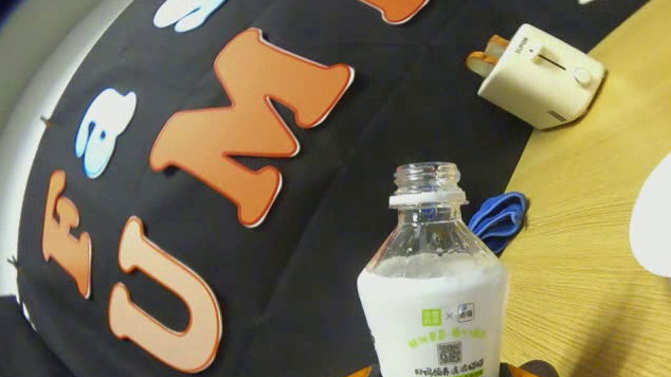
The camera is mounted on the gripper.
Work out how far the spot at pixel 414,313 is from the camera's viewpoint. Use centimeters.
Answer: Around 8.7 centimeters.
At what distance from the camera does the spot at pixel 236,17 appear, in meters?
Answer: 0.616 meters, roughly.
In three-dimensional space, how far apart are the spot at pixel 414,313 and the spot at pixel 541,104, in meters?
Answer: Just about 0.443 meters.
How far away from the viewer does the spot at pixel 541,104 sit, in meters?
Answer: Somewhere near 0.395 meters.
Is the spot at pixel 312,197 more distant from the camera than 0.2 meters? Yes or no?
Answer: yes
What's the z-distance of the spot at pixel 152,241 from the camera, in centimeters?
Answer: About 57.5 centimeters from the camera.
